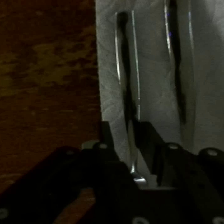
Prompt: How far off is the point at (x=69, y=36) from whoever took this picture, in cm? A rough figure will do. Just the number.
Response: 15

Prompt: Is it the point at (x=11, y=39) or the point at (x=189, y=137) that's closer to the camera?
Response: point at (x=11, y=39)

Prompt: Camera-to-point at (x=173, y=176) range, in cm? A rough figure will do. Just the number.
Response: 11

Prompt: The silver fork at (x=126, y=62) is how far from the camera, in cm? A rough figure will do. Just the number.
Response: 16

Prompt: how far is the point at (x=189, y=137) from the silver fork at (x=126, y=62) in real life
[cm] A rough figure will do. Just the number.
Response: 8

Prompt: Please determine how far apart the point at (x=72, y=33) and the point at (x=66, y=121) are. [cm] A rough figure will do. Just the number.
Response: 6

